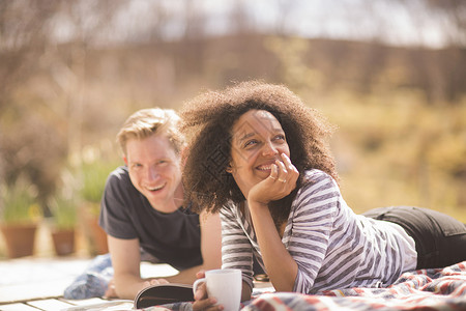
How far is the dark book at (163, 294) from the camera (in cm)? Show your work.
Edge pixels: (134, 299), (193, 290)
Physical size: about 24.3 cm
Size in the image = sqrt((193 - 134)^2 + (299 - 290)^2) = 60 px
Focal length: about 510 px
Depth = focal length * physical size / size in the image = 510 * 24.3 / 60 = 206.6 cm
